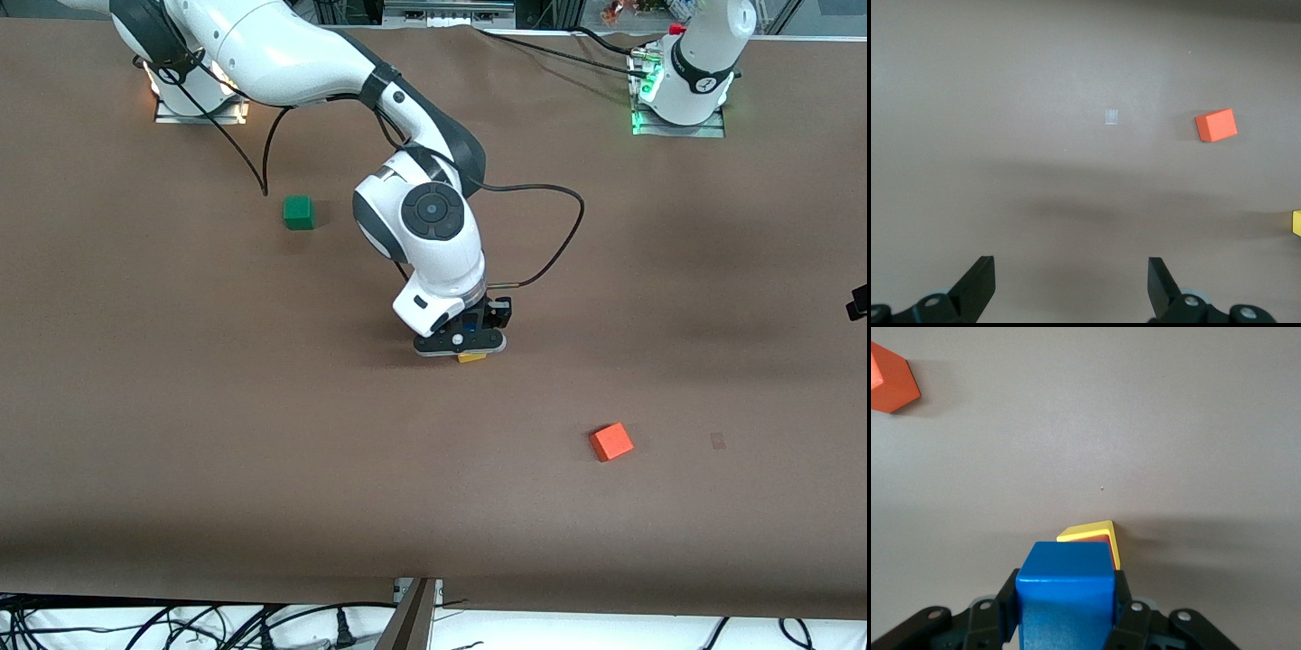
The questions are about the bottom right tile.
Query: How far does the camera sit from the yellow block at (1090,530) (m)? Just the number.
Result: 0.241
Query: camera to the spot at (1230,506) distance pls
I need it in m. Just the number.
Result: 0.260
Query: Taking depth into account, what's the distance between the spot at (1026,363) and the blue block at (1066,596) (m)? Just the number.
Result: 0.257
